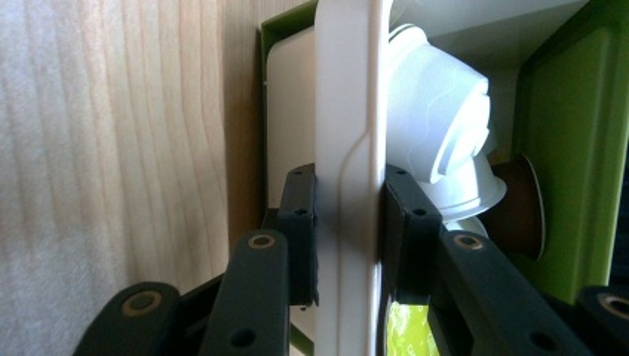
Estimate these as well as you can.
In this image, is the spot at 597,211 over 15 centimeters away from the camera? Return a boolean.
False

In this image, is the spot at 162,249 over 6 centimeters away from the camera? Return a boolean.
True

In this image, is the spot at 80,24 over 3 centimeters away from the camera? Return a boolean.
True

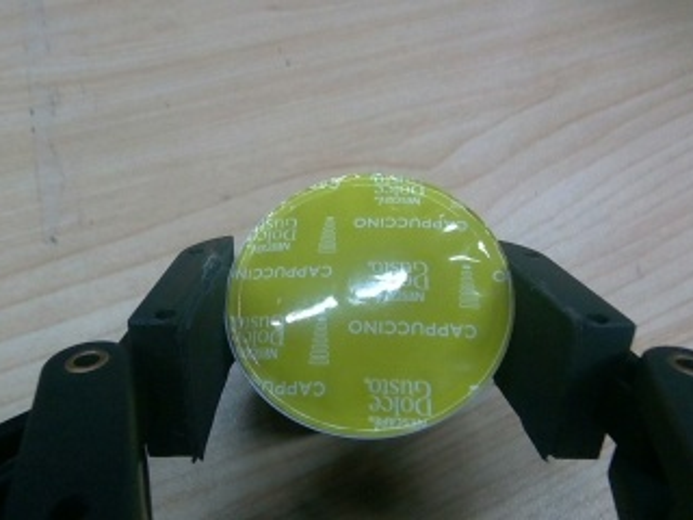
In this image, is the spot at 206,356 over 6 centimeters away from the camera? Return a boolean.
True

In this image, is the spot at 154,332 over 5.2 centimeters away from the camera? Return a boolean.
True

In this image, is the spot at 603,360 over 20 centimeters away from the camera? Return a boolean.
False

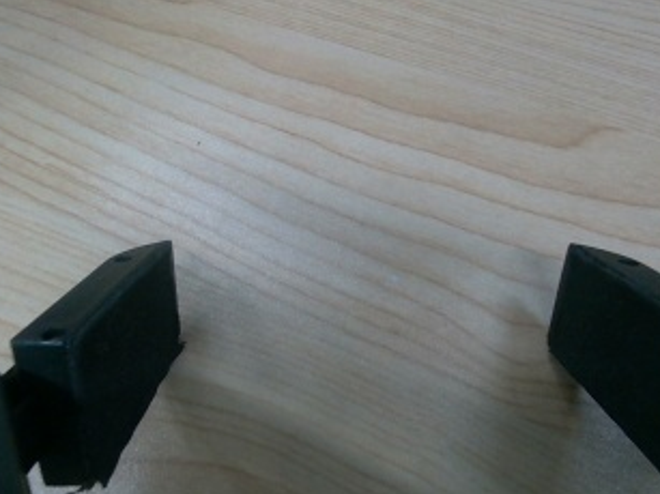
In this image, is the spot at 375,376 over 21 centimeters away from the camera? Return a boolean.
False

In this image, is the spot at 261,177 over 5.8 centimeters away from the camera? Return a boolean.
True

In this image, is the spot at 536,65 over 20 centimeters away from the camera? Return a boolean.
False

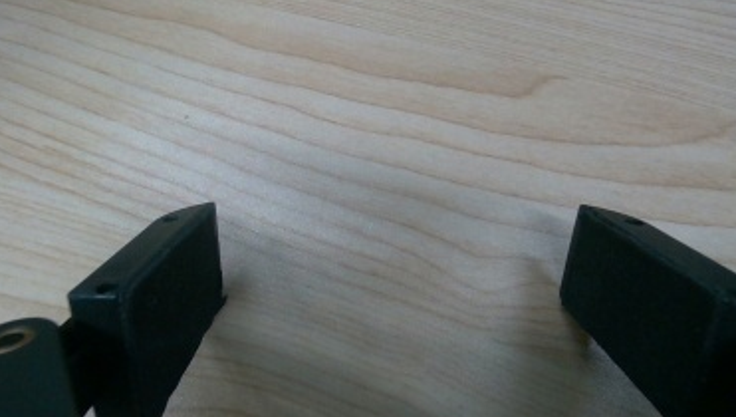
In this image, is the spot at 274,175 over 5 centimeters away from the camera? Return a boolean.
True

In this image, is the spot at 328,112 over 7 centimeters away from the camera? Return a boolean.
True

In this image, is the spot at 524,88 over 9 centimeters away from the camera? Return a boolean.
True

